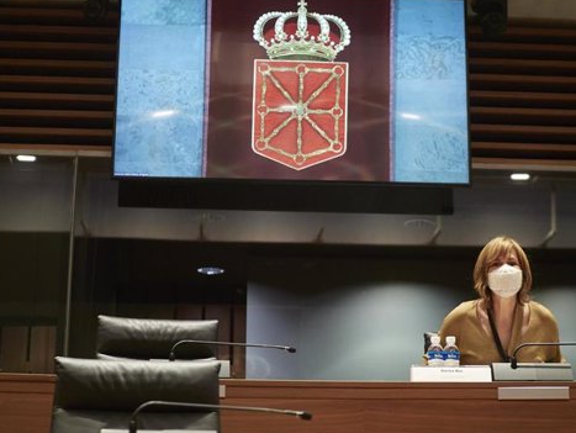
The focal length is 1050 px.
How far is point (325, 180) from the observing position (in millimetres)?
5782

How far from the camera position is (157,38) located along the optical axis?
598cm

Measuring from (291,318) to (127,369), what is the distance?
7.83 ft

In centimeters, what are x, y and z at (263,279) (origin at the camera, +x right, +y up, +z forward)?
(-14, -35, 585)

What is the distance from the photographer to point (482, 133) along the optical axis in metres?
6.21

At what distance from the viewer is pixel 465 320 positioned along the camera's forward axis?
4.42m

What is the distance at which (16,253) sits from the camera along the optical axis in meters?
5.26

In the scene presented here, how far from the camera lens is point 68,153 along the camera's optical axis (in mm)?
5548

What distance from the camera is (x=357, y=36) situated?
6037 mm

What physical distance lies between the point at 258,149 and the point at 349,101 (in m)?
0.59

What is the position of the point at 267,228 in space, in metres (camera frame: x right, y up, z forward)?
(-0.12, -0.07, 5.89)

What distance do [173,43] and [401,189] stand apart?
1.53 m

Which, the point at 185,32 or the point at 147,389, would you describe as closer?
the point at 147,389

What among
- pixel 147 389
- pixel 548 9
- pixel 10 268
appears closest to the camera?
pixel 147 389

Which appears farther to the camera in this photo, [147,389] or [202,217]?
[202,217]

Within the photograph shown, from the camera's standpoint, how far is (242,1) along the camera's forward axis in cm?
609

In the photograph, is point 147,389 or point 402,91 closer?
point 147,389

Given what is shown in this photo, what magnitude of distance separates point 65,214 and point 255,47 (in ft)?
4.88

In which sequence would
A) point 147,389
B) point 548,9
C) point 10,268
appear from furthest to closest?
point 548,9 → point 10,268 → point 147,389

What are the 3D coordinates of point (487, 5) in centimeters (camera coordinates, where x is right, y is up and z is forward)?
(115, 121, 604)

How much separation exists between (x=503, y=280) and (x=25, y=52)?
3365mm

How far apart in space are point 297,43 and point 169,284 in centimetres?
155

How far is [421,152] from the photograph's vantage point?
19.1 feet
